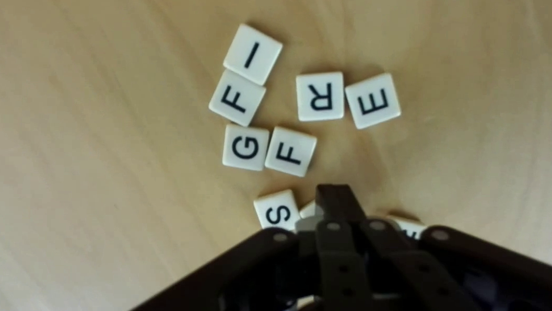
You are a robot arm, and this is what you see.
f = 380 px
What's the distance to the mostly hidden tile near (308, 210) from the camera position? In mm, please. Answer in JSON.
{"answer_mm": 175}
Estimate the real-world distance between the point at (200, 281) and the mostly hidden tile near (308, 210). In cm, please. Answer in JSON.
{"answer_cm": 8.4}
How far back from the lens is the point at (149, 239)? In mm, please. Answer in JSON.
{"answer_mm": 187}
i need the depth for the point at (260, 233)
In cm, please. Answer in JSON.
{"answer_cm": 12.3}
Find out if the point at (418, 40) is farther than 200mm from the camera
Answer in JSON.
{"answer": false}
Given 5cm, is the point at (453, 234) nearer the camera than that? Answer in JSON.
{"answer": false}
